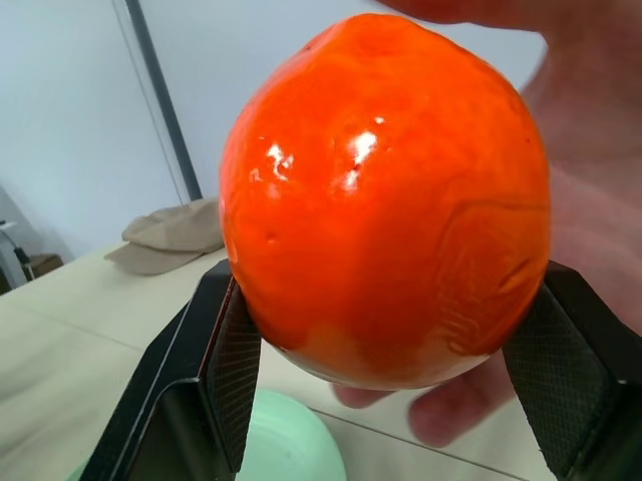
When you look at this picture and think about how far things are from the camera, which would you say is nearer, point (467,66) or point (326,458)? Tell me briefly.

point (467,66)

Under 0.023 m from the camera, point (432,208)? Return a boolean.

False

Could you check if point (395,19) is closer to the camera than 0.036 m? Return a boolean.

False

